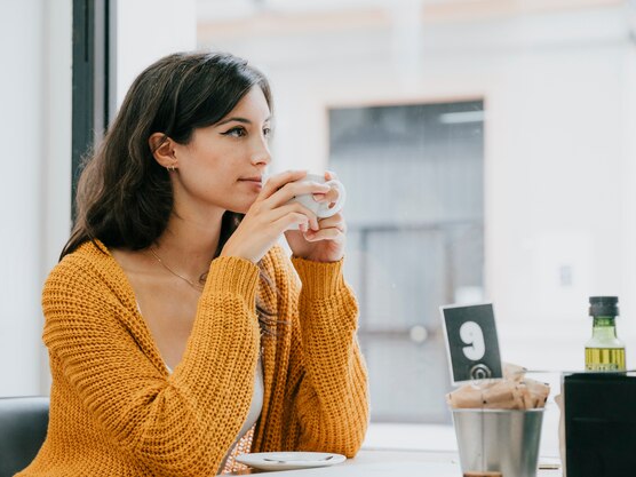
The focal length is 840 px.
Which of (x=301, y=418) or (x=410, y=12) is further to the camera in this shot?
(x=410, y=12)

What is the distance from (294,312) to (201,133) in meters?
0.38

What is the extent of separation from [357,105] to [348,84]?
0.60 ft

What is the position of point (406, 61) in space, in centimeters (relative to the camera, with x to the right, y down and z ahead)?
(64, -128, 607)

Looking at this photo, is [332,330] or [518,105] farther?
[518,105]

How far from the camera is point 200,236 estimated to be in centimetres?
153

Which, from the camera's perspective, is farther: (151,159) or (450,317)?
(151,159)

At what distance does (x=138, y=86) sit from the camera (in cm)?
148

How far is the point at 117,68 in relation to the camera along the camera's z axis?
2159 mm

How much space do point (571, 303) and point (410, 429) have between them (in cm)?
164

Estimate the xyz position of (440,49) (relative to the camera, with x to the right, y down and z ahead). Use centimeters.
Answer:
(85, -130, 580)

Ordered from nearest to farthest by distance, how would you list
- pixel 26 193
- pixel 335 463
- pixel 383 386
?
pixel 335 463 → pixel 26 193 → pixel 383 386

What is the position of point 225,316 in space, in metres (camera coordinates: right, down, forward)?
(-0.14, 0.12, 1.25)

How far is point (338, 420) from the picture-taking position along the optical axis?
1395 mm

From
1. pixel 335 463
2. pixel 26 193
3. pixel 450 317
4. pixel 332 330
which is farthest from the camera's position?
pixel 26 193

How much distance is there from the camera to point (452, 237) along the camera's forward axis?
5540mm

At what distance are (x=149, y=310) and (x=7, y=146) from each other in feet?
2.53

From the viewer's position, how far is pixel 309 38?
6.00 metres

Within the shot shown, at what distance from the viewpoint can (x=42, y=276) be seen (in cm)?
209

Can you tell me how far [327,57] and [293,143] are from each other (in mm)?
676

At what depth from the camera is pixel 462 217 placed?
216 inches

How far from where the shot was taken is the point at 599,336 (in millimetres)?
951

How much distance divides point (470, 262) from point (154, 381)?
4.28 m
